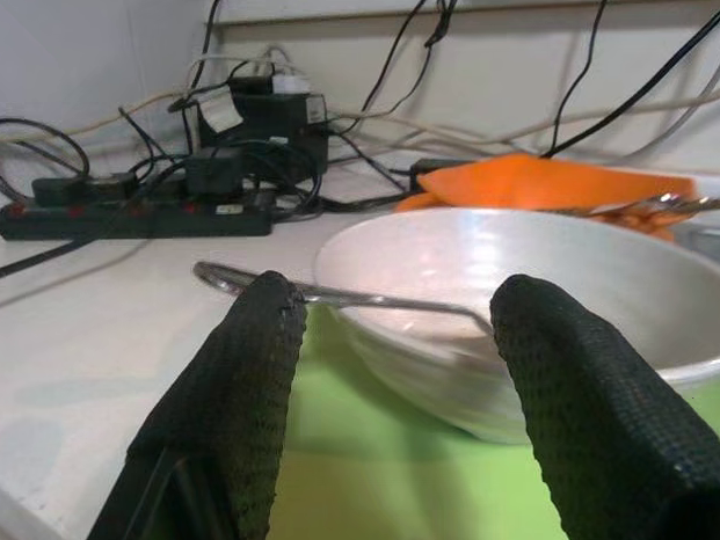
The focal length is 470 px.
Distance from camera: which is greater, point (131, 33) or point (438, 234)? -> The farther one is point (131, 33).
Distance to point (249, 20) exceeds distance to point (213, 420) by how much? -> Close to 615 mm.
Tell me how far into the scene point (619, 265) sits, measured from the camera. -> 209 mm.
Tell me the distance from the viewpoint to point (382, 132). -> Somewhere near 656 mm.
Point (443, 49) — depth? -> About 582 mm.
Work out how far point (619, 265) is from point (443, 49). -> Looks like 464 mm.
